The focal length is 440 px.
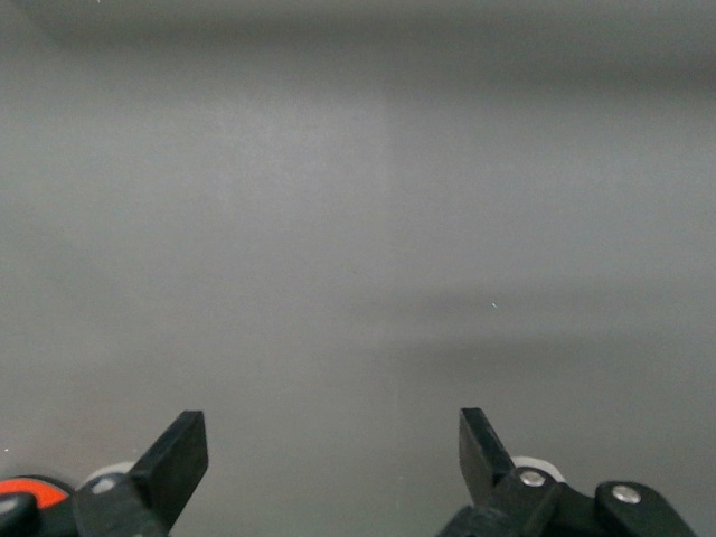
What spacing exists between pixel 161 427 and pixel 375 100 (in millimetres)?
536

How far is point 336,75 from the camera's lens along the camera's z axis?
537 mm

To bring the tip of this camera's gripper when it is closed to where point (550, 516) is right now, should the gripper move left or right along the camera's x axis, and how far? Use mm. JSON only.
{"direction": "right", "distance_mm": 53}

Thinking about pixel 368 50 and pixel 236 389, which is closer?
pixel 368 50

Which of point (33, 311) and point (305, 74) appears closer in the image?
point (305, 74)

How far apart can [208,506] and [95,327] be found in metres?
0.306

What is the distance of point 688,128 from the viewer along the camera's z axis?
540 millimetres

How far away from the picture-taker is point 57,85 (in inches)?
21.34

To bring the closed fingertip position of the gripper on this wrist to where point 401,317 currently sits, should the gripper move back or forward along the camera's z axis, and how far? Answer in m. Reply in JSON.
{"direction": "forward", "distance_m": 0.419}

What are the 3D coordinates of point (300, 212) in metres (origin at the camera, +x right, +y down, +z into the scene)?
(-0.079, -0.080, 0.563)

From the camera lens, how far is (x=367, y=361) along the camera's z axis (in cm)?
59.4

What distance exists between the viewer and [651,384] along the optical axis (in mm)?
594

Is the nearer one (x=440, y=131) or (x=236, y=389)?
(x=440, y=131)

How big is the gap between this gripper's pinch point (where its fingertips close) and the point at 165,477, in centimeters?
6.3

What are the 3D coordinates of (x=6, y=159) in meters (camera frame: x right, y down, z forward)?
(-0.460, -0.147, 0.557)

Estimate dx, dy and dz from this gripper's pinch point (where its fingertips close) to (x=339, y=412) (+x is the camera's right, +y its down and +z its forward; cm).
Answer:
(-2.0, 13.2, 44.2)

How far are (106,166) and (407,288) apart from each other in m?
0.422

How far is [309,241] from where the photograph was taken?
22.40 inches

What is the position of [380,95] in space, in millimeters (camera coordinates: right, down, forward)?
(24, -222, 540)

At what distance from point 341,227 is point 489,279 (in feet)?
0.677

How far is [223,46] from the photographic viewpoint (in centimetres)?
53.3

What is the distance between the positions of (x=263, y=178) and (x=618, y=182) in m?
0.455

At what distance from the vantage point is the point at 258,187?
55.9 centimetres

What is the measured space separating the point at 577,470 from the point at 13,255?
0.835 metres

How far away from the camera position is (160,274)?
57.8 centimetres
